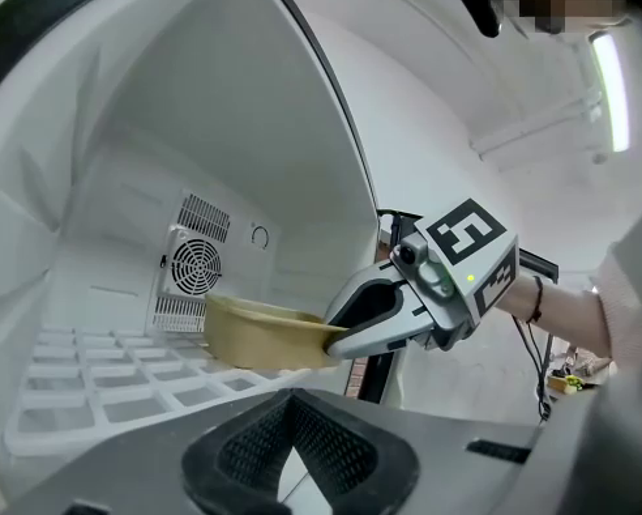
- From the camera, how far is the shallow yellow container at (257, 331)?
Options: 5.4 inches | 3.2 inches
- 5.4 inches
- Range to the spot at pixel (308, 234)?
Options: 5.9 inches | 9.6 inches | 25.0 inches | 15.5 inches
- 15.5 inches
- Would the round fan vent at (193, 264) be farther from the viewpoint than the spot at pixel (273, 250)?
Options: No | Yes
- No
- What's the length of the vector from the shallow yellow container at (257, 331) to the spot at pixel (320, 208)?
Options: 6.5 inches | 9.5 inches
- 9.5 inches
